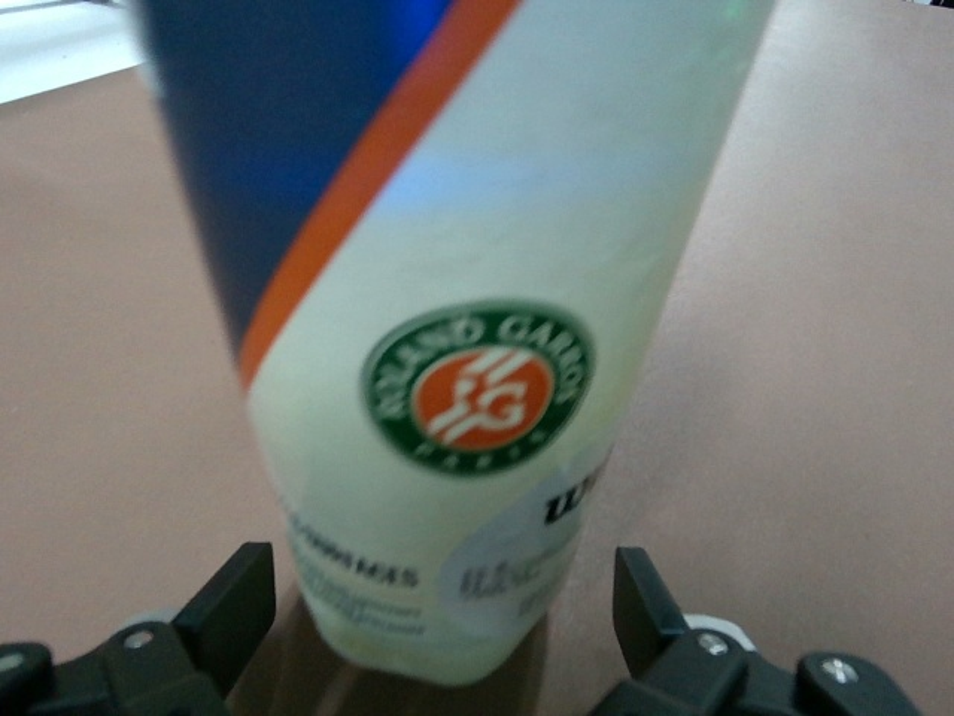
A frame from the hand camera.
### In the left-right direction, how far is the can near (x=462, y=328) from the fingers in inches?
Estimate: 0.3 in right.

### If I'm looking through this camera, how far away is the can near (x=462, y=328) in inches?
2.4 in, roughly.

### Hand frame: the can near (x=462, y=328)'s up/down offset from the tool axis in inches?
Around 2.9 in up, I think.

